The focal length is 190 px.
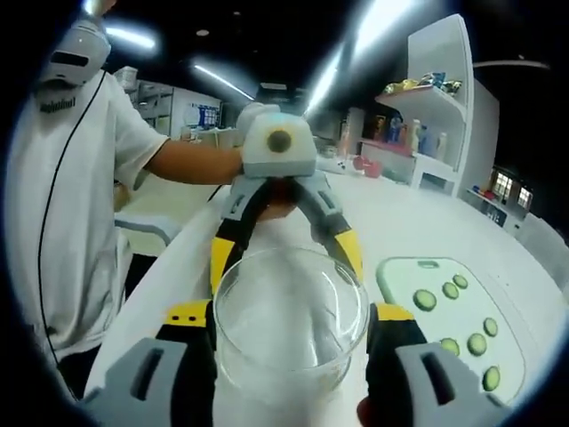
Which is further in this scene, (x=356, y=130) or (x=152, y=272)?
(x=356, y=130)

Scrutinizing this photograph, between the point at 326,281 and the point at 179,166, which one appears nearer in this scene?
the point at 326,281

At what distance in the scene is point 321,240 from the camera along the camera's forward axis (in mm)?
176

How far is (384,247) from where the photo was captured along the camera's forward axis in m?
0.272

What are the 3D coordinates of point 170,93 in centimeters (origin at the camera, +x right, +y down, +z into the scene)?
(-313.0, -303.1, 321.0)

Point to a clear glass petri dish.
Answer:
(288, 326)

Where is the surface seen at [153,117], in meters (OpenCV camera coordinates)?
(-3.403, -2.323, 3.111)

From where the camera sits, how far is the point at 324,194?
0.612 ft

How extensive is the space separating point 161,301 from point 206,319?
0.353 ft

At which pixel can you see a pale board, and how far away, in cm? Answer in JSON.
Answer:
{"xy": [400, 276], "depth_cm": 20.5}

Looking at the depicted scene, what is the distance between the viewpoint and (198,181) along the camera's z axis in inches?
12.26

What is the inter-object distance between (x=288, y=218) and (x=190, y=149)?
22.6 cm

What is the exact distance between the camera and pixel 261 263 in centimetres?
14.6

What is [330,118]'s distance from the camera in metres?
5.874

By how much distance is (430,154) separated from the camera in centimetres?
86.4

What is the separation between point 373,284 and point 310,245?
102 mm

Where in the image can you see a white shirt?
(72,205)

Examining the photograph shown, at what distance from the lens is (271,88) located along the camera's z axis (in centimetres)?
543.5

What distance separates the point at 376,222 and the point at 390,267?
147 mm

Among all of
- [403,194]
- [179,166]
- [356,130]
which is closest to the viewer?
[179,166]
